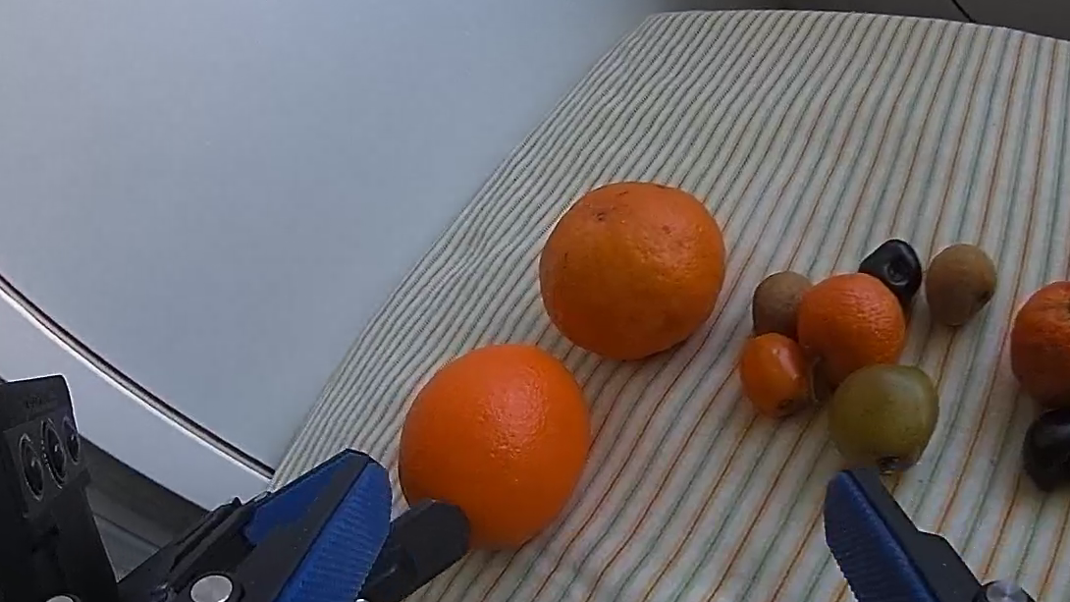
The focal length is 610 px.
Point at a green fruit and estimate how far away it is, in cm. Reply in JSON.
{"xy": [882, 412], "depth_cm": 16.7}
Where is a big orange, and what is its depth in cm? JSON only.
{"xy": [496, 435], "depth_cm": 21.3}
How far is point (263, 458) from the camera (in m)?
0.34
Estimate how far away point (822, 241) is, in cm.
24.1
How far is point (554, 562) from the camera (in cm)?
21.2
